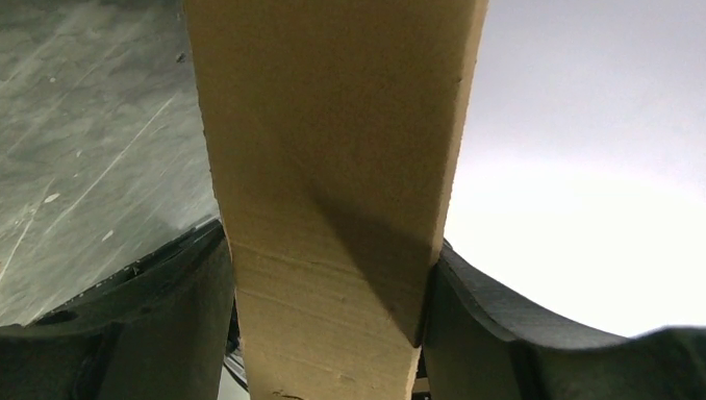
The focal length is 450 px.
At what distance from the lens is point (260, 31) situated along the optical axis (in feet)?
0.284

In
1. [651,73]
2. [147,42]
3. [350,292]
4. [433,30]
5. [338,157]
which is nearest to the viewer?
[433,30]

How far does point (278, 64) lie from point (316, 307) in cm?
7.3

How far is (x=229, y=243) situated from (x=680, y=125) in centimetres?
79.7

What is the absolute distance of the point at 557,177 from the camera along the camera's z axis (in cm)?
73.6

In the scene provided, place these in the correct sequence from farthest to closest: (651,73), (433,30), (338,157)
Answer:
(651,73) > (338,157) > (433,30)

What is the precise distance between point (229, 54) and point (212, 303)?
58mm

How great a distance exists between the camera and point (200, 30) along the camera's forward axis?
0.295 feet

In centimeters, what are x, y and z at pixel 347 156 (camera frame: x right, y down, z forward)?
(-0.1, -1.0, 9.9)

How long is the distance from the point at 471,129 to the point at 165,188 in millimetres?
524

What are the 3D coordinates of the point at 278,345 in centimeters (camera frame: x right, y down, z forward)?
(-2.4, 4.7, 14.8)

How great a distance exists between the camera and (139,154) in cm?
27.0

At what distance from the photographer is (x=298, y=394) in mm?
161

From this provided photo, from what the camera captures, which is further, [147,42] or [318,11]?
[147,42]

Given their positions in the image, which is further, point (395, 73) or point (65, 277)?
point (65, 277)

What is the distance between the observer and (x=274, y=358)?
0.503 ft

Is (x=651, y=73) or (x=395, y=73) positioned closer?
(x=395, y=73)

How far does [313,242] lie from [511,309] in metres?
0.053

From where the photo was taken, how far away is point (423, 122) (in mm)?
90

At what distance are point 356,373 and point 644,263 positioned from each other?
0.774 meters

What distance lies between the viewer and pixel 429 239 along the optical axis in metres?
0.107

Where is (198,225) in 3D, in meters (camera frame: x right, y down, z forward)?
(-0.192, 0.031, 0.557)

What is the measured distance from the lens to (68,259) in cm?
29.2
